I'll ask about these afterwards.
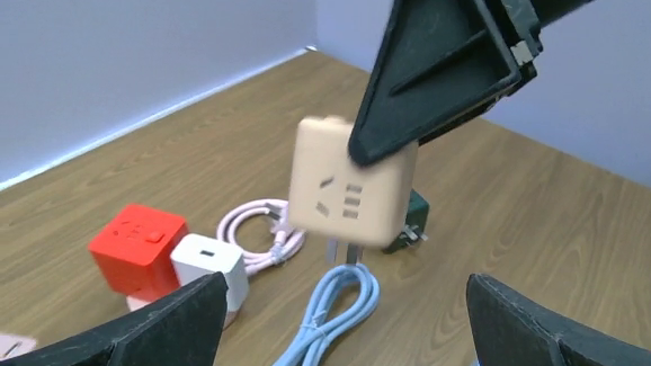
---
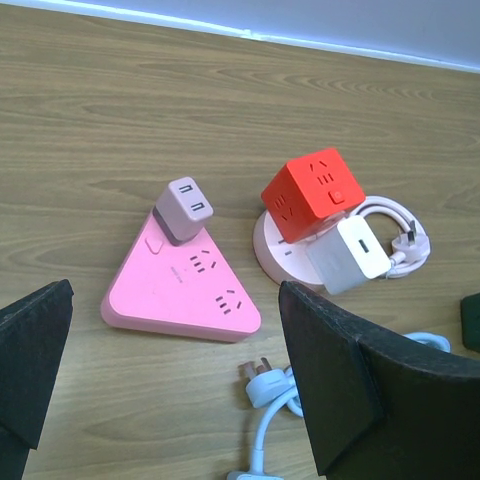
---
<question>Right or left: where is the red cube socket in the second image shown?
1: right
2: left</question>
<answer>1</answer>
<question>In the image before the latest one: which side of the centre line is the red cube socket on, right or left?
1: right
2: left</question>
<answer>2</answer>
